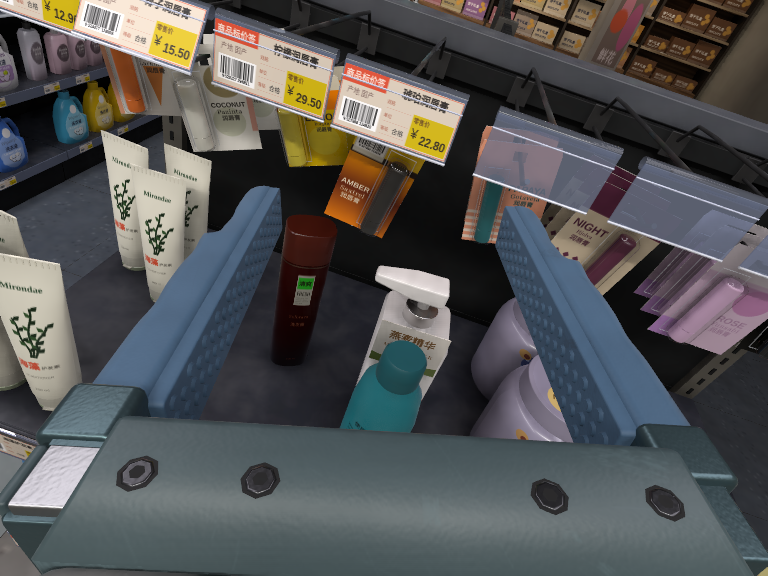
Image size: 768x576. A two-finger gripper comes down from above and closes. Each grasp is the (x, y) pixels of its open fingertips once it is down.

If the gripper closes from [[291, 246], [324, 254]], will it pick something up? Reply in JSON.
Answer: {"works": false, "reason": "too_narrow"}

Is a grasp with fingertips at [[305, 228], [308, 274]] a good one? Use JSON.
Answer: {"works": true}

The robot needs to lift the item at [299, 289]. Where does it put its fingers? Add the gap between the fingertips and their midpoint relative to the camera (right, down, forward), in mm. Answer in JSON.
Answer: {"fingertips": [[276, 244], [338, 255]], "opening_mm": 65, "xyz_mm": [-79, -40, 465]}

